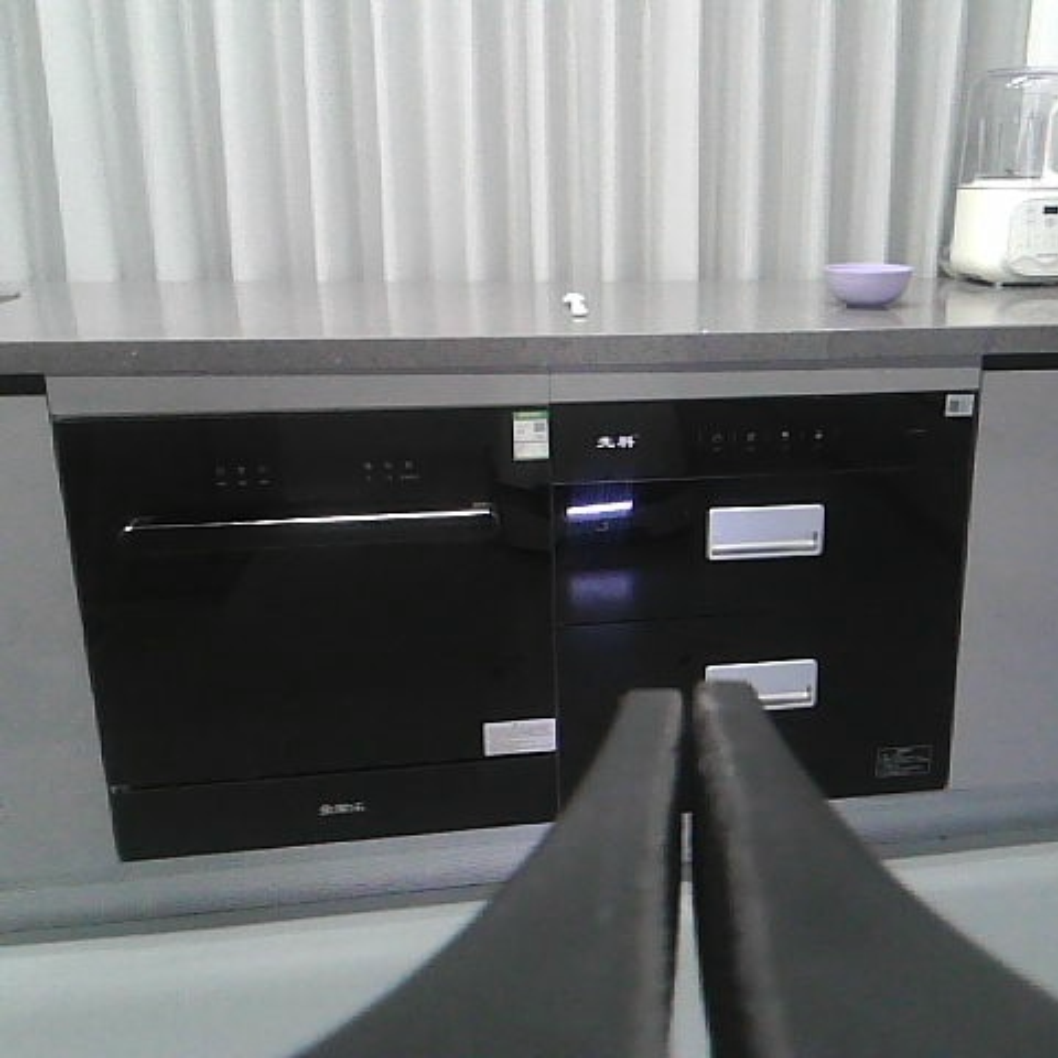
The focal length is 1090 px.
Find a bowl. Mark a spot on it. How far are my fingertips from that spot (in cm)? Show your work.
Where the fingertips would meet: at (683, 756), depth ≈ 12.0 cm
Bowl: at (865, 285), depth ≈ 159.0 cm
Forward = object depth − fingertip depth = 159.0 − 12.0 = 147.0 cm
Right of the fingertips ≈ 26.6 cm
Down from the fingertips ≈ -31.8 cm
Distance = √(forward² + right² + down²) = √(147.0² + 26.6² + (-31.8)²) = 152.7 cm
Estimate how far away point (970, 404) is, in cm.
149.8
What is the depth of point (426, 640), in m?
1.461
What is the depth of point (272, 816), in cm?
149.9
